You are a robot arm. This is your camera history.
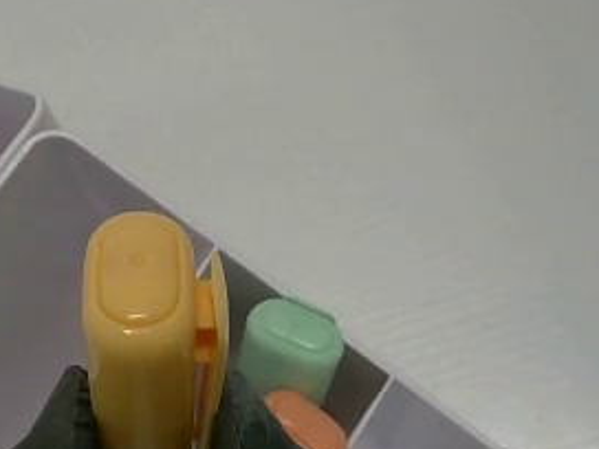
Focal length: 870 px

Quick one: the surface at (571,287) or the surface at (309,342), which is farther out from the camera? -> the surface at (571,287)
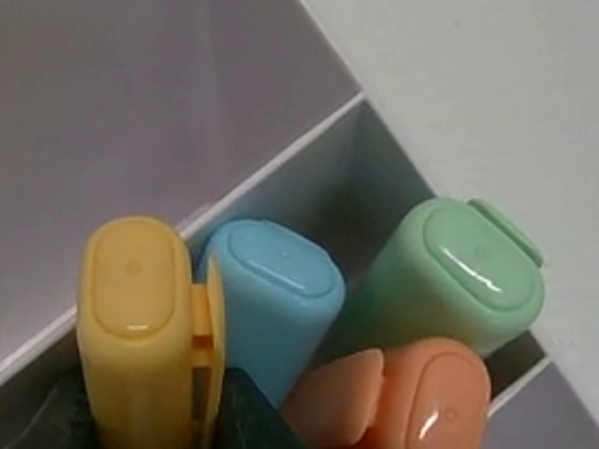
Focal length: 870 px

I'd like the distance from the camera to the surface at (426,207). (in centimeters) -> 13.7 cm
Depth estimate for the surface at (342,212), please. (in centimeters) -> 16.2 cm
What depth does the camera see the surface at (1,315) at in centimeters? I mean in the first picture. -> 22.0 cm
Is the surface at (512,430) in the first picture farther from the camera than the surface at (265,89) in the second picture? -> yes
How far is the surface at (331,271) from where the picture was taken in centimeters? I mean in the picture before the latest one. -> 32.8 cm
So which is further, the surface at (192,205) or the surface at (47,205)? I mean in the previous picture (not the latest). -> the surface at (192,205)
